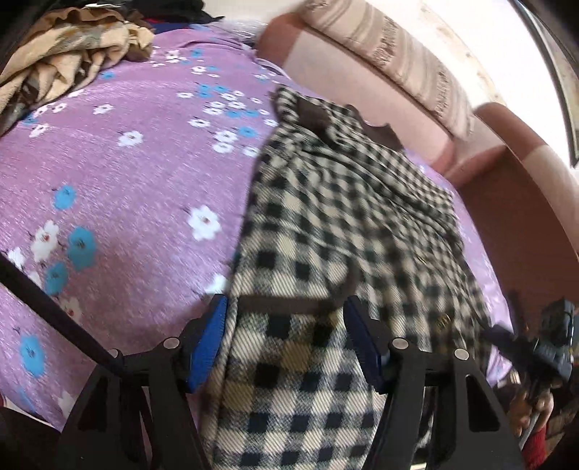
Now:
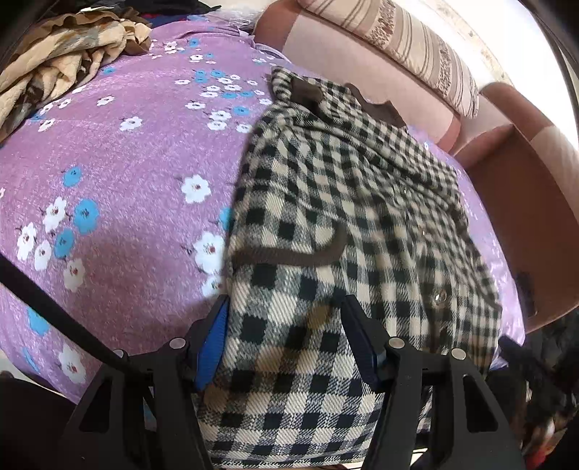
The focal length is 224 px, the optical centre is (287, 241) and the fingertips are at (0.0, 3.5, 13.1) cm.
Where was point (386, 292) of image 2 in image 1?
[396, 327]
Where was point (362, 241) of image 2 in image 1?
[371, 276]
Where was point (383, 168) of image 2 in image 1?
[386, 196]
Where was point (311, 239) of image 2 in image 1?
[324, 278]
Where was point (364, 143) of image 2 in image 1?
[369, 170]
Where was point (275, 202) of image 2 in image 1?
[289, 240]
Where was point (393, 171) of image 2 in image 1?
[394, 198]
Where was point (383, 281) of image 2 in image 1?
[392, 316]
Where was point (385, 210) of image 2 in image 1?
[392, 243]
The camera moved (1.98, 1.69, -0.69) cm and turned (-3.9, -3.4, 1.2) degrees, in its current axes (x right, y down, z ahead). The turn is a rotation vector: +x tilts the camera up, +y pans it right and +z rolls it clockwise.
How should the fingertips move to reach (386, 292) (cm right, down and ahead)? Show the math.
Same point in image 1: (396, 327)
Lens distortion: too large to triangulate
Depth ≈ 16.2 cm
Right of the camera ≈ 7.8 cm
Down from the camera ≈ 4.0 cm
From the fingertips = (right, down, depth) − fingertips = (7.8, 4.0, 16.2) − (0.0, 3.5, 13.1) = (7.8, 0.5, 3.1) cm
If I closed now, would that point be between the fingertips? no
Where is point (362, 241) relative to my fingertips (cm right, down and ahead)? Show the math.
Same point in image 1: (371, 276)
Lens distortion: too large to triangulate
Depth ≈ 19.1 cm
Right of the camera ≈ 6.6 cm
Down from the camera ≈ 0.0 cm
From the fingertips = (right, down, depth) − fingertips = (6.6, 0.0, 19.1) − (0.0, 3.5, 13.1) = (6.6, -3.5, 6.0) cm
If I closed now, would that point be between the fingertips? no
